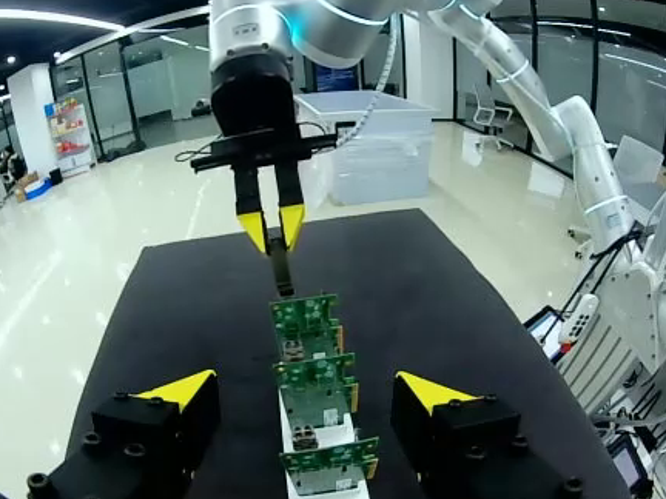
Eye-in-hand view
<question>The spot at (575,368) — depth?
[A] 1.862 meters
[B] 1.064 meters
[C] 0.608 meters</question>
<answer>C</answer>
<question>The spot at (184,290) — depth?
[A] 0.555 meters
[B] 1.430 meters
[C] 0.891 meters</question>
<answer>A</answer>
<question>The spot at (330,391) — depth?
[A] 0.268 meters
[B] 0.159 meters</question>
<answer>A</answer>
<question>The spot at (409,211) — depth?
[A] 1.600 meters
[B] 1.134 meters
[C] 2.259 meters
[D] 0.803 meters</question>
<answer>D</answer>
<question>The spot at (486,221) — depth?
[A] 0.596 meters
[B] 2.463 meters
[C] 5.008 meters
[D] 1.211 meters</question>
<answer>B</answer>
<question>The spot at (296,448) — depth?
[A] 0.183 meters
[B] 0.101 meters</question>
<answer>A</answer>
